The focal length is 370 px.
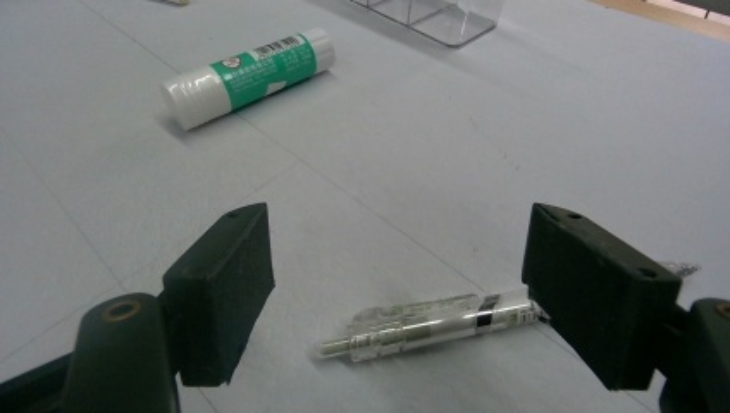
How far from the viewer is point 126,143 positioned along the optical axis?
0.622 ft

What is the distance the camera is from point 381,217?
0.16 metres

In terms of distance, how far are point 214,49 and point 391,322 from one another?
21.9 centimetres

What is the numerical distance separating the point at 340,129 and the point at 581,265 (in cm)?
14.5

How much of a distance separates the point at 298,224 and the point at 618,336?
0.12 m

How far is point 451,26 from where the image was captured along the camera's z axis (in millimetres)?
276

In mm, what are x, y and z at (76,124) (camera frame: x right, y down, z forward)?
(-153, -44, 198)

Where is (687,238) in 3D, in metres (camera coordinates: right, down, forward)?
(0.143, 0.014, 0.163)

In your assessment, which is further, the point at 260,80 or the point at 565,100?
the point at 565,100

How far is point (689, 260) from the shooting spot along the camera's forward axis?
0.16 meters

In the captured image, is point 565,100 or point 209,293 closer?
point 209,293

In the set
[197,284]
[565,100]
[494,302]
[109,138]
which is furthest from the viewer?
[565,100]

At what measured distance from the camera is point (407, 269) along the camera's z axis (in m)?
0.15

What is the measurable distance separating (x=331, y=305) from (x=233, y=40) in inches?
8.20

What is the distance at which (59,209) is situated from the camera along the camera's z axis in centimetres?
16.2

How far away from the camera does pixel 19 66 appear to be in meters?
0.23

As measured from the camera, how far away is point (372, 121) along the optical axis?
0.21 m
